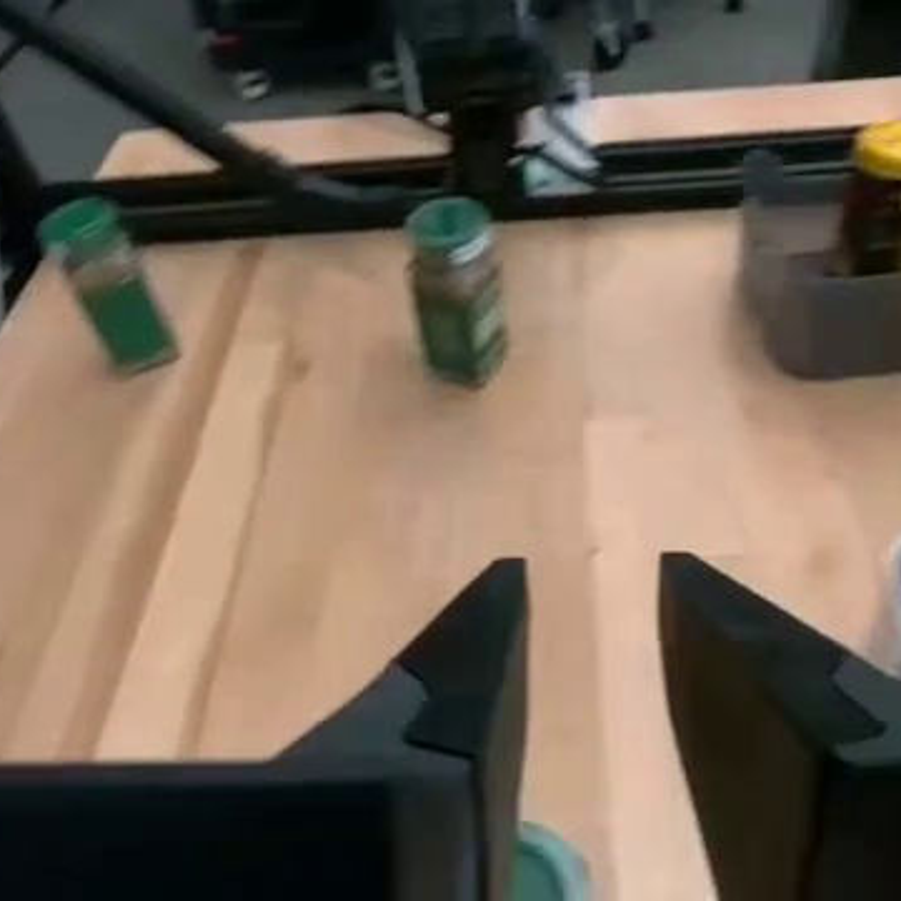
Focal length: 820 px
(1) What depth would a depth sensor at the camera report for the green-lidded jar at pixel 456,284, in inches? Number only.
Solution: 17.8
(2) Check the length of the green-lidded jar at pixel 456,284. I need it in inches. Number only.
Solution: 4.5
(3) I'm curious how wide the green-lidded jar at pixel 456,284 is. I need it in inches. Number only.
Solution: 2.0
